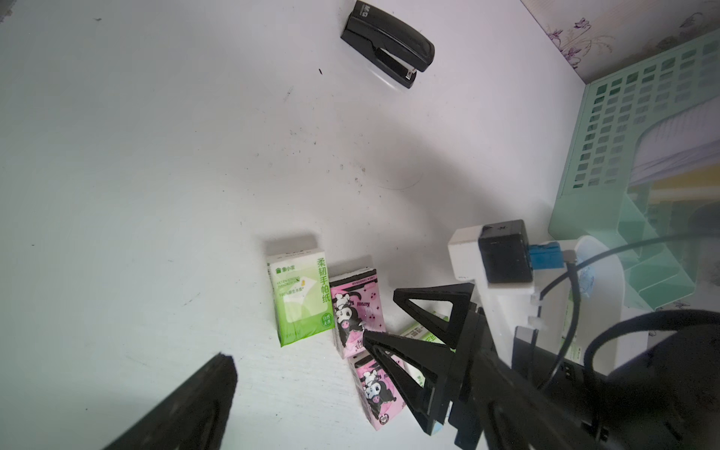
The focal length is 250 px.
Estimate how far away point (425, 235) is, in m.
0.33
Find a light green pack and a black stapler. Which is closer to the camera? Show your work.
Light green pack: pixel (298, 270), depth ≈ 23.1 cm
Black stapler: pixel (381, 36), depth ≈ 27.4 cm
Depths: 23.1 < 27.4
Answer: light green pack
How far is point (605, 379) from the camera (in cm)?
17.5
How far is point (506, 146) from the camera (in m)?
0.40
